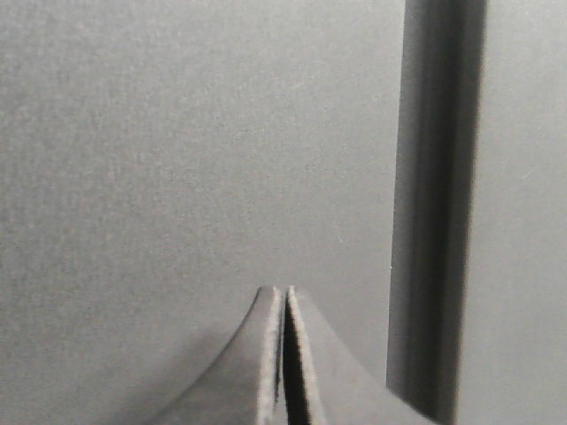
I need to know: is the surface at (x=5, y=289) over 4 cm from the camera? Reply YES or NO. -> YES
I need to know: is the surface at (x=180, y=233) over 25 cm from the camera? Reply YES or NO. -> NO
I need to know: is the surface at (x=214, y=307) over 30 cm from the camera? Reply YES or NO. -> NO
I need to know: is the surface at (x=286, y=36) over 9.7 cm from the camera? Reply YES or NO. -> YES
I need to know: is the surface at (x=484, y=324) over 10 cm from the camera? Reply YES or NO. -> YES
